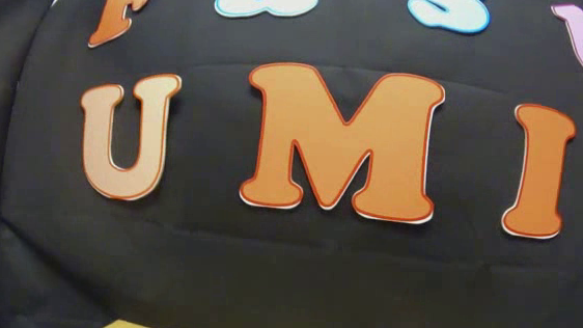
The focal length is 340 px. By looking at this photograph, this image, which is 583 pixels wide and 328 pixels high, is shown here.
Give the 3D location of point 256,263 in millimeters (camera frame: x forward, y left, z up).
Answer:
(665, 73, -235)

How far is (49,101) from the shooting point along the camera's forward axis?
79.9cm

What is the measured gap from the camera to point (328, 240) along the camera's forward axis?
0.62m

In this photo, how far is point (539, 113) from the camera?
0.50m

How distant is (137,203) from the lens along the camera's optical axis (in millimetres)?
729

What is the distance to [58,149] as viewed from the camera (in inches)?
30.46

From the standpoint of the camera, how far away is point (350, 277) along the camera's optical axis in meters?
0.61

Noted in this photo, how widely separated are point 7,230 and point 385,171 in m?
1.16

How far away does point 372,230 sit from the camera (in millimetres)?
593

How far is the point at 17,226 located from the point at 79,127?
0.47 metres

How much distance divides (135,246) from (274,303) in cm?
37.9

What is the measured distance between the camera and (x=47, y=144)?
79.0cm

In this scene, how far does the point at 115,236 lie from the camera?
73.6 centimetres

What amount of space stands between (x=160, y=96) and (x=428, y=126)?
55.4 cm

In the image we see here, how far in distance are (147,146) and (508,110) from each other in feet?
2.45

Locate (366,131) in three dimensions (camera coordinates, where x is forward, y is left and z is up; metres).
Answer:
(0.589, -0.134, 0.071)

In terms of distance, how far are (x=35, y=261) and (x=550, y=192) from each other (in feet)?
4.45

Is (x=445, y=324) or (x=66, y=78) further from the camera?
(x=66, y=78)

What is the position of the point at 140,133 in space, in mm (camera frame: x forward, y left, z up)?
(709, 341, 94)

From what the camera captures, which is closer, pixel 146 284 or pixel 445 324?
pixel 445 324

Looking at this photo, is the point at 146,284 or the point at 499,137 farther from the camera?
the point at 146,284
